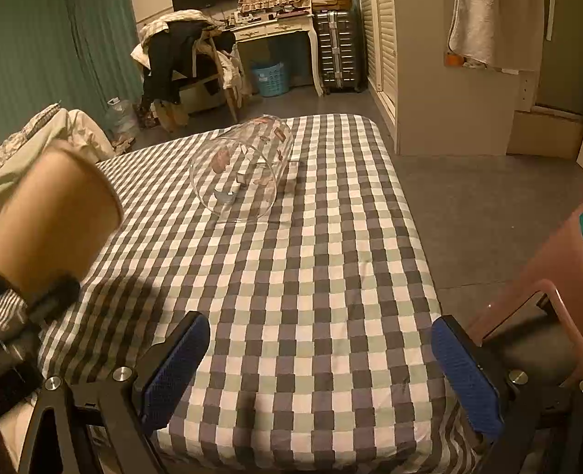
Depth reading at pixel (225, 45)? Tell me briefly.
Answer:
Close to 159.6 cm.
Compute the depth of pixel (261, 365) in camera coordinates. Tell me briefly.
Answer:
Roughly 13.8 cm from the viewpoint.
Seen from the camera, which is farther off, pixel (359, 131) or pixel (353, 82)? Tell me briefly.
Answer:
Probably pixel (353, 82).
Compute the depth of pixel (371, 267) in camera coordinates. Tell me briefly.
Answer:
Estimated at 17.3 cm.
